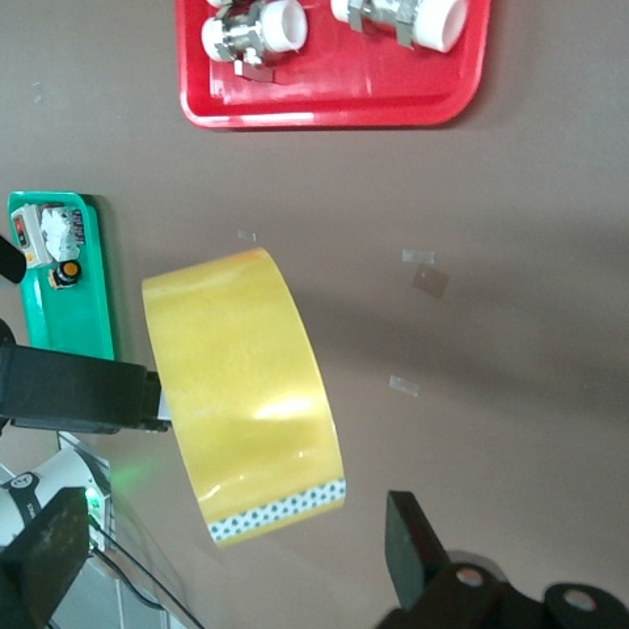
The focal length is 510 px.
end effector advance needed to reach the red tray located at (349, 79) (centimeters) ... 33
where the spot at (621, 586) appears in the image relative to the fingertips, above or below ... below
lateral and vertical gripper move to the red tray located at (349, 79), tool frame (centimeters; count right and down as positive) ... (+8, -24)
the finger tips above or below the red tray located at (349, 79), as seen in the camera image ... below
